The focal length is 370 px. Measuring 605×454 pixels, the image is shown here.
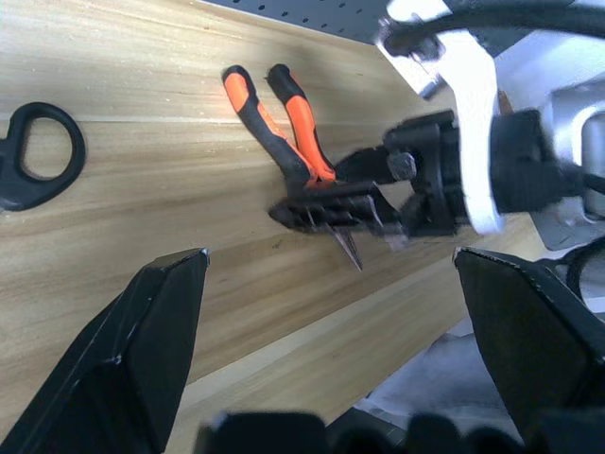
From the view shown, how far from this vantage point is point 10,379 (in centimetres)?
14.8

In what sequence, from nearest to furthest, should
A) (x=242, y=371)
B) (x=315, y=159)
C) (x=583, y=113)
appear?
(x=583, y=113)
(x=242, y=371)
(x=315, y=159)

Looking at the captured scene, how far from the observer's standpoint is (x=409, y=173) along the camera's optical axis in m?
0.180

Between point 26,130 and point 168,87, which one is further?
point 168,87

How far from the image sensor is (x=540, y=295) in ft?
0.234

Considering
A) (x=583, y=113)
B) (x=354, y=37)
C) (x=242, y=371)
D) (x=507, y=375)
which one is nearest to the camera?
(x=507, y=375)

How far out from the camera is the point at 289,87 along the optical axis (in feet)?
0.889

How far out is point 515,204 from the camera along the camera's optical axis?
0.528ft

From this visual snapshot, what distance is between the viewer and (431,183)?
173 mm

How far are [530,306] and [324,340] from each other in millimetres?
185

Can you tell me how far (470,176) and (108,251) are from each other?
0.172m

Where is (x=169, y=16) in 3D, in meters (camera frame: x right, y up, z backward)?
(-0.088, 0.140, -0.244)

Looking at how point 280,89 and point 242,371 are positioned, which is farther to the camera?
point 280,89

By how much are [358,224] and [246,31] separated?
0.184 metres

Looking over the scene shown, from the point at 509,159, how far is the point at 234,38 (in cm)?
21.3

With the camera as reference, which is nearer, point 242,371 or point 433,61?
point 433,61

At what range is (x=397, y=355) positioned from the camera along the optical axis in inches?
11.04

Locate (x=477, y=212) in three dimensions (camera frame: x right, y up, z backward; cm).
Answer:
(7.7, 0.7, -16.3)

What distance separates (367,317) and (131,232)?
0.561 feet

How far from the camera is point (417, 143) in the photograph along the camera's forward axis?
176mm

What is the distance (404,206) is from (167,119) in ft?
0.479

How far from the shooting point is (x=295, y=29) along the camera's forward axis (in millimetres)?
322

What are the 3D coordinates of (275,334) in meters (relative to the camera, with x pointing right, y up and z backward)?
(-0.016, -0.064, -0.226)
